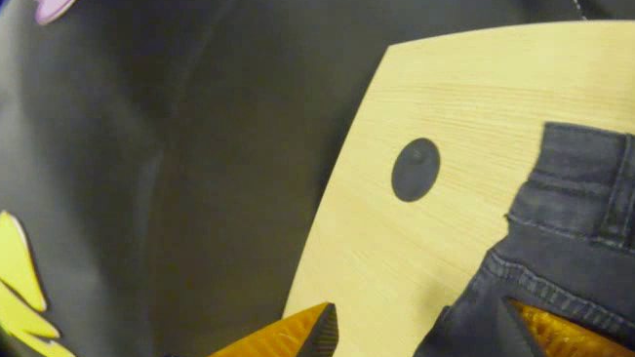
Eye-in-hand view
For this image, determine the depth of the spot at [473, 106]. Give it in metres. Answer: Looks like 0.200 m.
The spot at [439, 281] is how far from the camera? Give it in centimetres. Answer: Depth: 18.4 cm.
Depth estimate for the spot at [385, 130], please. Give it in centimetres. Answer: It's roughly 29.6 cm from the lens.
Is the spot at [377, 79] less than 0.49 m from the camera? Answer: Yes
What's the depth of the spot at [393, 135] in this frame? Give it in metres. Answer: It's 0.282 m away.
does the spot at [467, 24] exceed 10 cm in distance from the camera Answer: Yes
